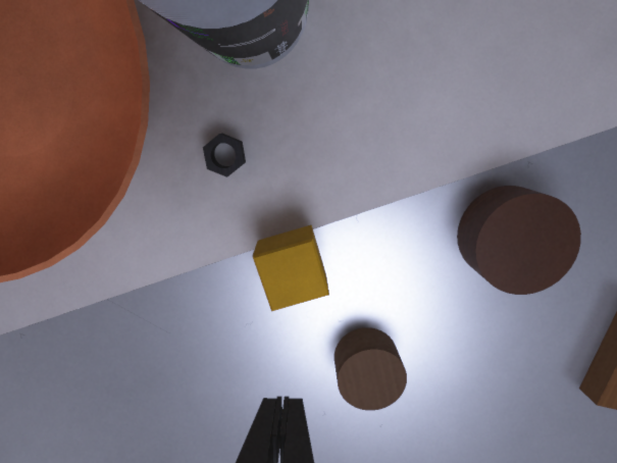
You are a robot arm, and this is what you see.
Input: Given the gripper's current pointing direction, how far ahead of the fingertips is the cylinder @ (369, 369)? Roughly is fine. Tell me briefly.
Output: That'd be 0.10 m.
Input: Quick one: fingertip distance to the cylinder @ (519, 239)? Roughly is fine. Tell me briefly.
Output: It measures 0.15 m.
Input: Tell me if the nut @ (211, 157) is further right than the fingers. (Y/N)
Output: N
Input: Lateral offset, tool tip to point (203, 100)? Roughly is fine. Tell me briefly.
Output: About 0.05 m left, I think.
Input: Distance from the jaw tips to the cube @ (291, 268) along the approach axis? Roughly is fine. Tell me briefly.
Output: 0.09 m from the fingertips.
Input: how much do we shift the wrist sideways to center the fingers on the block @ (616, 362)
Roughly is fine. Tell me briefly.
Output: My estimate is 0.19 m right.
